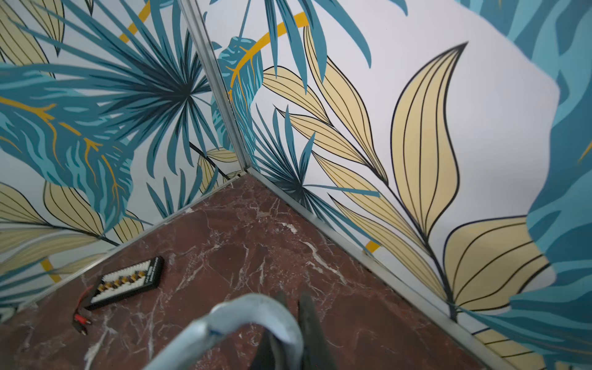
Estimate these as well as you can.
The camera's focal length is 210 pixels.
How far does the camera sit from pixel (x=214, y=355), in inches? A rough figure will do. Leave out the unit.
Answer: 13
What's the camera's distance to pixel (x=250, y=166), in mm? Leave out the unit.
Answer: 776
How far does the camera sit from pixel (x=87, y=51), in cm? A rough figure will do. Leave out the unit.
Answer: 44
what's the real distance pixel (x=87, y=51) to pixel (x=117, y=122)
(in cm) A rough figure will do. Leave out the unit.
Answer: 14
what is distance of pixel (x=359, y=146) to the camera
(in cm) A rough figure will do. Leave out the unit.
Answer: 32
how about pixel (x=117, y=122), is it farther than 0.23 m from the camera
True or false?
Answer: True
